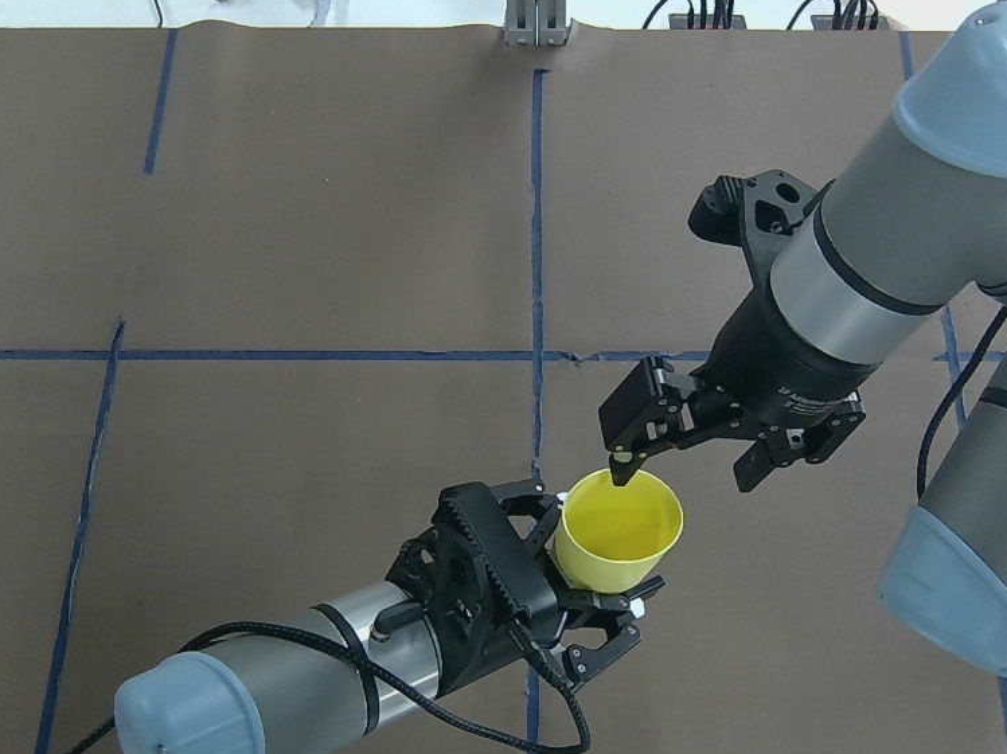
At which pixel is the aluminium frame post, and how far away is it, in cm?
(534, 15), 99.0 cm
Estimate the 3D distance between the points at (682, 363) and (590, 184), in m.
0.223
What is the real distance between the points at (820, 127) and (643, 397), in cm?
62.6
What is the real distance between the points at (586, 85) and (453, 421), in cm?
41.8
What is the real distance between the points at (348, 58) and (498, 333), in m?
0.382
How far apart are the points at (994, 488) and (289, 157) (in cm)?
81.1
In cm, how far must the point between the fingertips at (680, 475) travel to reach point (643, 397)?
11.3
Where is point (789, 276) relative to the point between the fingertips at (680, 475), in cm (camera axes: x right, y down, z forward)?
3.0, -9.6, -16.4
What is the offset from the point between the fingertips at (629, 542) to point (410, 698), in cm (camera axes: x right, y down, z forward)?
-12.8, 7.2, -14.1
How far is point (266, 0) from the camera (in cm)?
119.2
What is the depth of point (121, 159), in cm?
97.7
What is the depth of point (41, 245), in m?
0.936
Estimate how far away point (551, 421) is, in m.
0.870
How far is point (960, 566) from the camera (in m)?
0.400
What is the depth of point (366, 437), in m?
0.865
